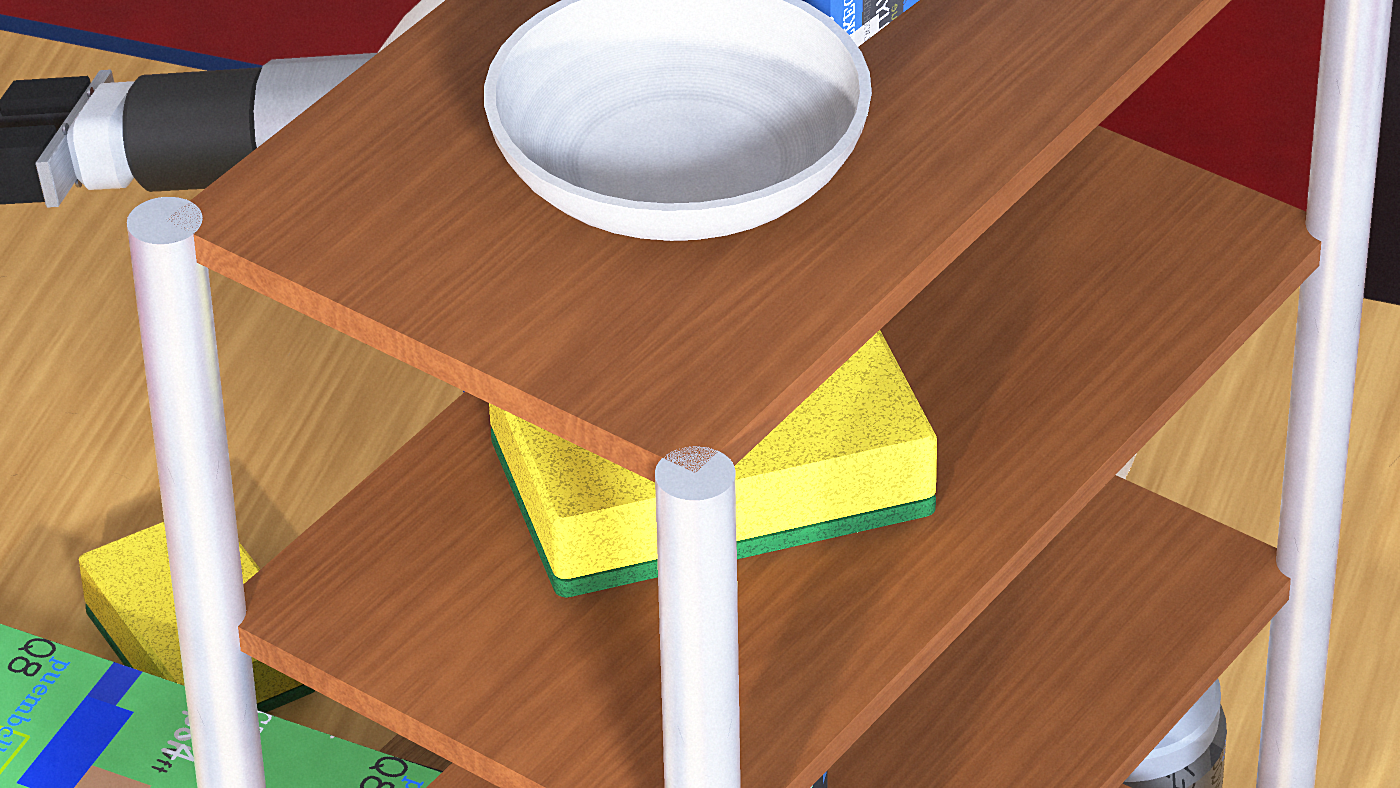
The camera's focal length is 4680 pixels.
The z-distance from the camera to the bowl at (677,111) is one hundred twenty-three centimetres.
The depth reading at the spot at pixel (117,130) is one hundred ninety-two centimetres.
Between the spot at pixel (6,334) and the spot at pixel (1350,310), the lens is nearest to the spot at pixel (1350,310).
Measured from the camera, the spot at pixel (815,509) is one hundred thirty centimetres away.
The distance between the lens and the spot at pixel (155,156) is one hundred ninety-two centimetres.
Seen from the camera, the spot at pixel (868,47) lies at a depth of one hundred twenty-five centimetres.
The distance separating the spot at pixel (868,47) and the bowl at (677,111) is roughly six centimetres.
